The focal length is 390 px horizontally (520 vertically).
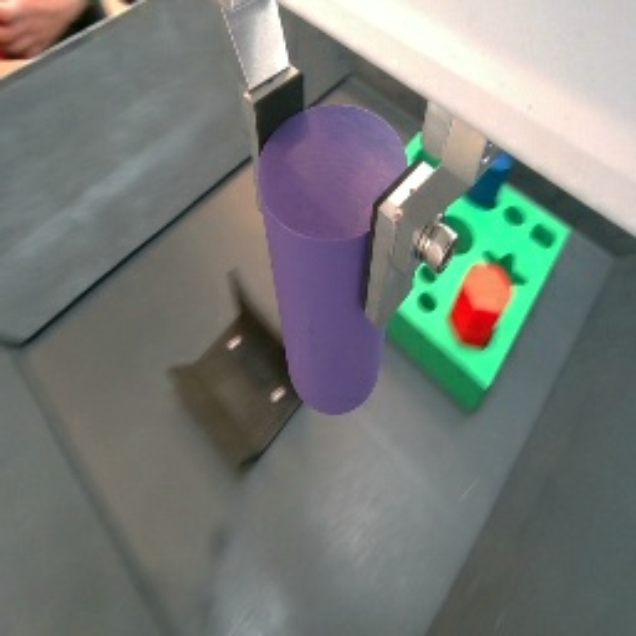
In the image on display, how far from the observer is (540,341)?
0.49m

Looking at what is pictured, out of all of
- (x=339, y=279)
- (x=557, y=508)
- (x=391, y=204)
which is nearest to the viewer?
(x=391, y=204)

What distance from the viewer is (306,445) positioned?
0.43m

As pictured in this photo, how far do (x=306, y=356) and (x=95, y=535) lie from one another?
327 mm

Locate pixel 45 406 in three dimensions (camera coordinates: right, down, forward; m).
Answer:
(-0.310, 0.078, 0.450)

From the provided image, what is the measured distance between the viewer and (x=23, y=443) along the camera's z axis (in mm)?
398

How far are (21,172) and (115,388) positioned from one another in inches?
9.29

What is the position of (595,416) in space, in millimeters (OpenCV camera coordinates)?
(295, 77, 399)

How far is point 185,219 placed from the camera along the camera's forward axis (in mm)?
572

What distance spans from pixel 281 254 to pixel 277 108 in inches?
1.58

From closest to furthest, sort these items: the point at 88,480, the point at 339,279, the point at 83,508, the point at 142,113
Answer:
the point at 339,279 → the point at 83,508 → the point at 88,480 → the point at 142,113

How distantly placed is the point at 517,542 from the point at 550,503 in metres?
0.04

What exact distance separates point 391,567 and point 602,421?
241 millimetres

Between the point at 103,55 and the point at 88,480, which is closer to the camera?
the point at 88,480

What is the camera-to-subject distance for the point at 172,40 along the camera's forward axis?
56.1 cm

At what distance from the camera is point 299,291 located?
0.14 m

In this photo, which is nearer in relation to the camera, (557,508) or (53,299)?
(557,508)

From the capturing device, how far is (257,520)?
0.40 metres

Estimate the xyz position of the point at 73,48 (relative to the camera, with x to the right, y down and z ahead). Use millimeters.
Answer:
(-308, -262, 498)

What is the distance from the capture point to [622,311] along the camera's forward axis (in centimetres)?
46.7

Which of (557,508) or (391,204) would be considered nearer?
(391,204)

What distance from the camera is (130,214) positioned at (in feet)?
1.76

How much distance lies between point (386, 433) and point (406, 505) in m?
0.06
